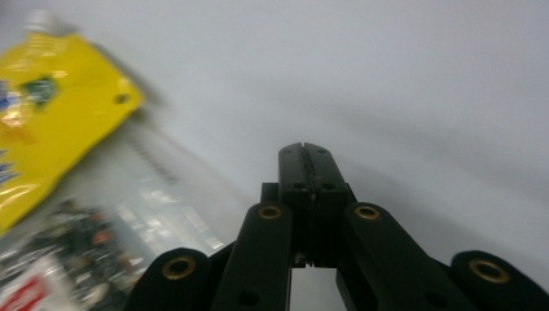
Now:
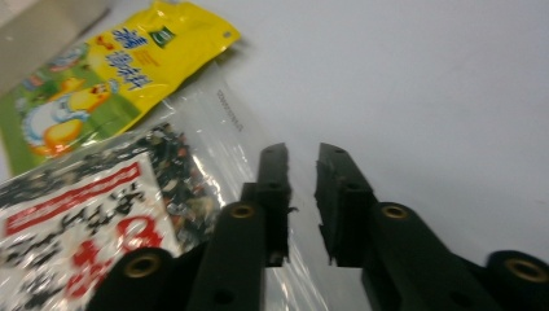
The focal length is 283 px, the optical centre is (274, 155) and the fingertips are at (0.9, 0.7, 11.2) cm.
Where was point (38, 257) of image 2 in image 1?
out of view
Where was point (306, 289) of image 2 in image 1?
out of view
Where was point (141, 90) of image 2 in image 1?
[1, 193]
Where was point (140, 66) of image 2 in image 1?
[5, 146]
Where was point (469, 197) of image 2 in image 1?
out of view
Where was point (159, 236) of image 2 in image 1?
out of view
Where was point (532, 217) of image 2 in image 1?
out of view
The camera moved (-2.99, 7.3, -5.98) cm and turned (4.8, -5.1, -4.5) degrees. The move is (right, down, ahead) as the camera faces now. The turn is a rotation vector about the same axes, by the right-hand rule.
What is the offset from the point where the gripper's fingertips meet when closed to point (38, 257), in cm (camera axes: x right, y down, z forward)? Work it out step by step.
Same point in image 1: out of view, so can't triangulate
Depth by eye ≈ 14.5 cm
Right of the camera = (x - centre x) × depth / focal length = (38 - 274) × 14.5 / 283 = -12.1 cm
Down from the camera = (y - centre y) × depth / focal length = (257 - 155) × 14.5 / 283 = 5.2 cm
Offset = (right, down, depth) - fingertips = (-12.1, 5.2, 14.5) - (0.9, 0.7, 11.2) = (-13.0, 4.5, 3.3) cm
Is that point where the fingertips would close? no
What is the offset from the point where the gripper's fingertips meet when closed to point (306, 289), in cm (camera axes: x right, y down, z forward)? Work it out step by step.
Same point in image 1: out of view, so can't triangulate
Depth by eye ≈ 14.1 cm
Right of the camera = (x - centre x) × depth / focal length = (306 - 274) × 14.1 / 283 = 1.6 cm
Down from the camera = (y - centre y) × depth / focal length = (289 - 155) × 14.1 / 283 = 6.7 cm
Offset = (right, down, depth) - fingertips = (1.6, 6.7, 14.1) - (0.9, 0.7, 11.2) = (0.7, 6.0, 2.9) cm
Is that point where the fingertips would close? no
